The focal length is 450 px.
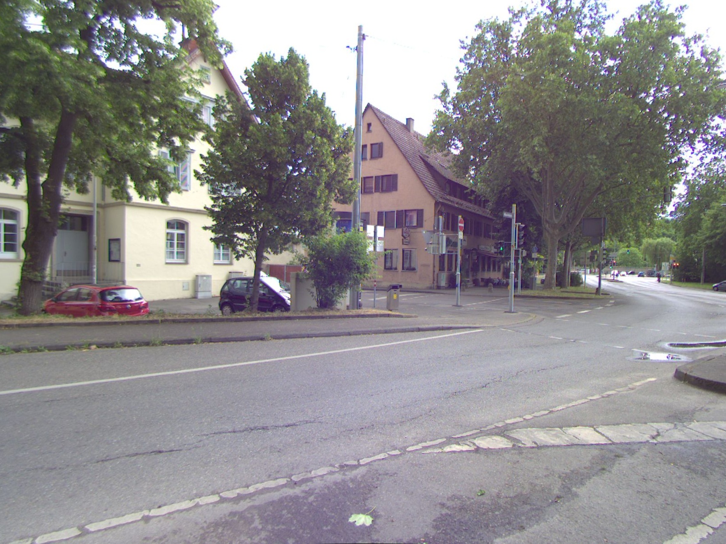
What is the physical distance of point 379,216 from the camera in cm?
3594

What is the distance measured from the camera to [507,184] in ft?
112

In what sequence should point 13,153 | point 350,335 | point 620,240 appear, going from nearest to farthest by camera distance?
1. point 350,335
2. point 13,153
3. point 620,240

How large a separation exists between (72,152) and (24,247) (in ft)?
11.6

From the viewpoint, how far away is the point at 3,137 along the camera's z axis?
11660 millimetres

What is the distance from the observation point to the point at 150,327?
9.30 m

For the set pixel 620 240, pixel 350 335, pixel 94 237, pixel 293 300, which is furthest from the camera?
pixel 620 240

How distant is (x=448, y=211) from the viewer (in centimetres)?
3634

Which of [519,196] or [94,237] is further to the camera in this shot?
[519,196]

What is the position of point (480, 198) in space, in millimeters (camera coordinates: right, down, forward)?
(11999, -7247, 45600)

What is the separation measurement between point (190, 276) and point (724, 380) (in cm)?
2291

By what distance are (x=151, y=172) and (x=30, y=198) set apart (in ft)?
11.0

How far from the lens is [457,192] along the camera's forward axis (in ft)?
132

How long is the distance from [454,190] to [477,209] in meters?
3.50

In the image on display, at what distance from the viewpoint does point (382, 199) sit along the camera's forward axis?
1409 inches

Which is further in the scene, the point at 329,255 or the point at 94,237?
the point at 94,237

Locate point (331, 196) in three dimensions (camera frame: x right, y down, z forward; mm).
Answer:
(-897, -2062, 12698)

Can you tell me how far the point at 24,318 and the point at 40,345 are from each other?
2.38 m

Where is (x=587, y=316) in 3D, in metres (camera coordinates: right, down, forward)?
(7.73, 1.47, 15.23)

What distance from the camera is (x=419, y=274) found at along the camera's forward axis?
34139 millimetres

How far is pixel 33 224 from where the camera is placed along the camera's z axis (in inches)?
435

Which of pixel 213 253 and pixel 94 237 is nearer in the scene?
pixel 94 237

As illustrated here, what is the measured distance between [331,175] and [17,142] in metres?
8.05
